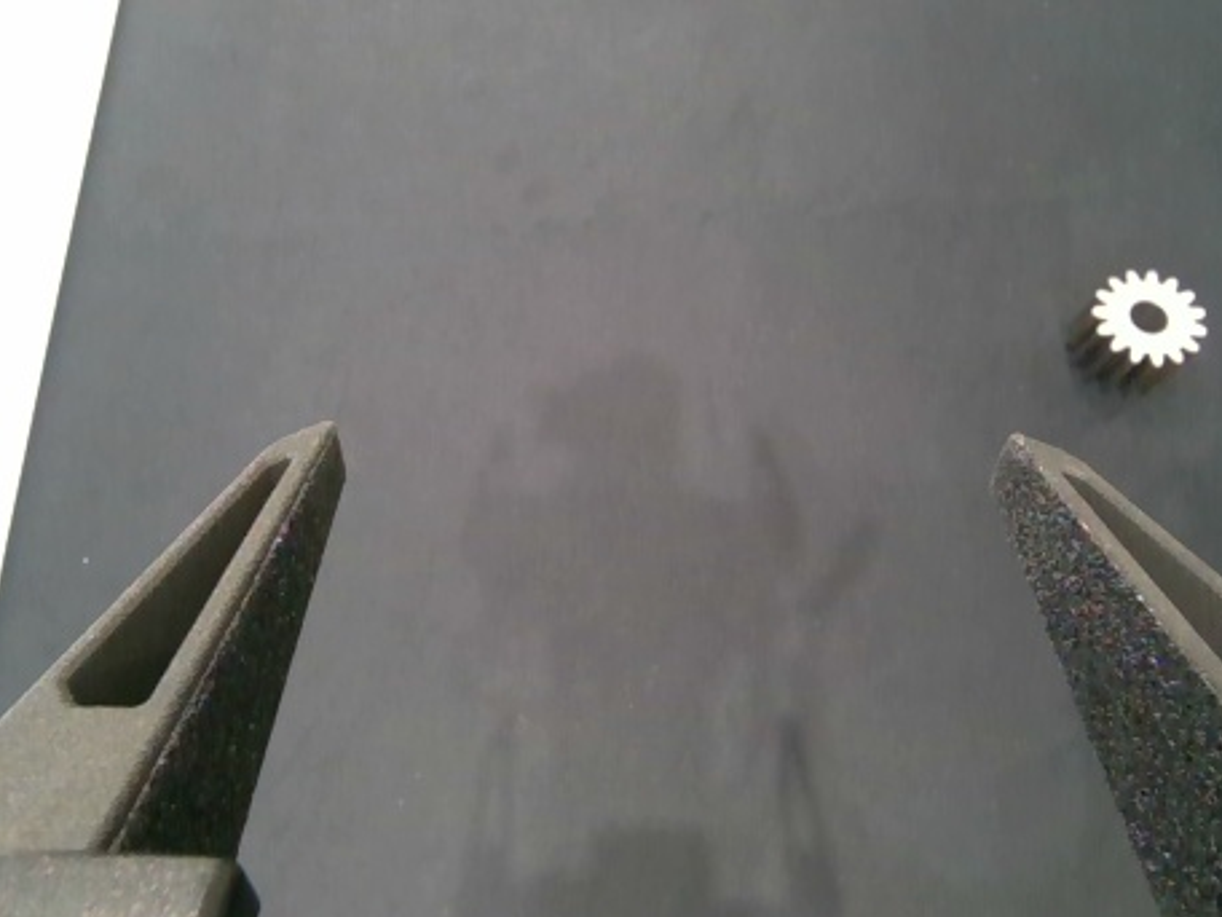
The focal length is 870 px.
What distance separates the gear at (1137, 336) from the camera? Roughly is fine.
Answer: 34 centimeters.
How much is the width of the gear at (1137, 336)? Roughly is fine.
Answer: 4 centimeters.
